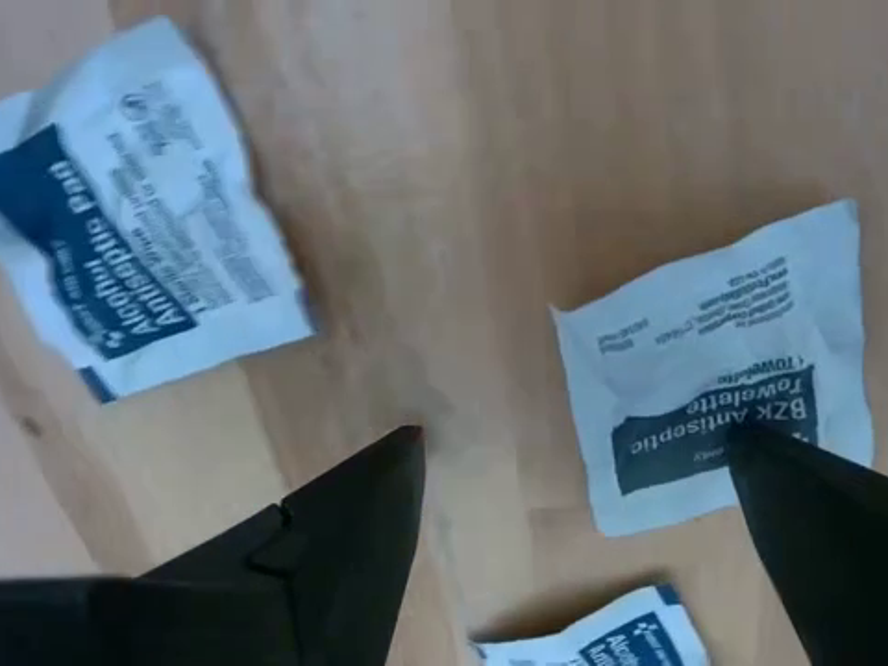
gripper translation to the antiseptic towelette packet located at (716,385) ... 0.021 m right, 0.015 m up and 0.008 m back
